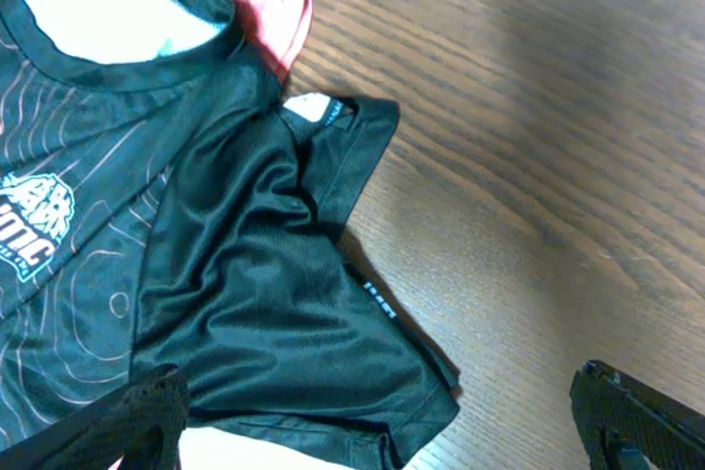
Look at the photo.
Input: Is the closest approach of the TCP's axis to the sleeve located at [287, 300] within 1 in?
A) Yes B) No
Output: B
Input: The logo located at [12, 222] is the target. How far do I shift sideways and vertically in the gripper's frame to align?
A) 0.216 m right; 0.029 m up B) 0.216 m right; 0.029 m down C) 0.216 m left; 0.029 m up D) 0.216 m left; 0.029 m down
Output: D
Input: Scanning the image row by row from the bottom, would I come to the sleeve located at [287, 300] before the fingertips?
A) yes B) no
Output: B
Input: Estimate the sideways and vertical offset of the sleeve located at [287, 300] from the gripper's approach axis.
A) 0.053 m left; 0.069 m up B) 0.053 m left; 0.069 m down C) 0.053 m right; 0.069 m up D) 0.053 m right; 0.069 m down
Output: B
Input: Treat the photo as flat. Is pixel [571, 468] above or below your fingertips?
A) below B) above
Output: A
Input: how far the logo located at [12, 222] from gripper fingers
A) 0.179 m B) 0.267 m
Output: B
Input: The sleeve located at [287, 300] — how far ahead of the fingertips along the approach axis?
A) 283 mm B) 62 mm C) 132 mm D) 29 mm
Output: C
